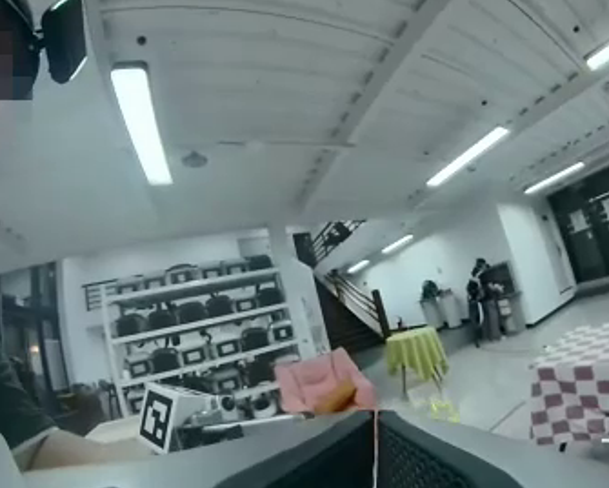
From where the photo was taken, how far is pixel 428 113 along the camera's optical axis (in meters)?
2.610

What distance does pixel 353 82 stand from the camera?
216.4cm

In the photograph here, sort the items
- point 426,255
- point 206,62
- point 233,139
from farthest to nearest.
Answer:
point 426,255
point 233,139
point 206,62

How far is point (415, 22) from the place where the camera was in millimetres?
1535

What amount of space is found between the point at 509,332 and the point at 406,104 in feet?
13.678

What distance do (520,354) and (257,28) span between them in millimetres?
4399

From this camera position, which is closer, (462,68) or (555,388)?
(555,388)

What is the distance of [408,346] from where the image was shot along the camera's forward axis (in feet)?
9.170

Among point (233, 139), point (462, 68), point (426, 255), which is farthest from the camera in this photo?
point (426, 255)

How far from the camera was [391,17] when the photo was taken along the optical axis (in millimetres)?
1572

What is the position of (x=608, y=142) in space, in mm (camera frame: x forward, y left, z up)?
(2812, -5045, 2008)

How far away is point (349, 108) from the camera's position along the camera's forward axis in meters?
2.472

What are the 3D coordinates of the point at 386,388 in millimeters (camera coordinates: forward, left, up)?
(3351, -1052, -2003)

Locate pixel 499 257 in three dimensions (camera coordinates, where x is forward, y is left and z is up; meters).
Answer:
(4.057, -3.416, -0.187)

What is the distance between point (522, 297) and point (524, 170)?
8.312ft

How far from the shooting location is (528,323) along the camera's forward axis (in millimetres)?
3617

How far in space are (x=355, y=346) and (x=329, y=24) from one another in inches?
221.54

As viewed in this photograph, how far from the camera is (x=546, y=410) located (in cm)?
78.6

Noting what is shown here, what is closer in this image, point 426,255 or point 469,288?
point 469,288

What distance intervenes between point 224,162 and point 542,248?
19.087 ft

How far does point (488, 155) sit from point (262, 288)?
384.0cm

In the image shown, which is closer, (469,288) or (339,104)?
(339,104)

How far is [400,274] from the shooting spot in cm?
612.7
